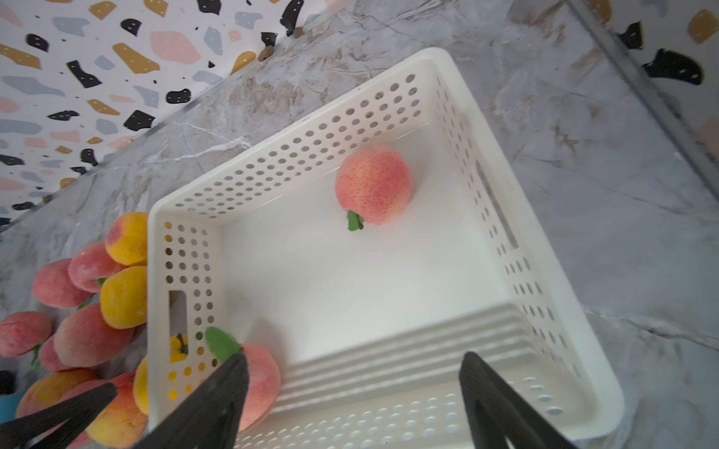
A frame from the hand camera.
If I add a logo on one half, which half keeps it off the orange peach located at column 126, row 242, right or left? right
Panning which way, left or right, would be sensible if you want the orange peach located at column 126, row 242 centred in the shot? left
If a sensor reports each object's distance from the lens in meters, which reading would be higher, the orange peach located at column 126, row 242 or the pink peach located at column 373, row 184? the orange peach
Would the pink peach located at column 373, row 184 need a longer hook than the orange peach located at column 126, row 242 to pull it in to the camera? no
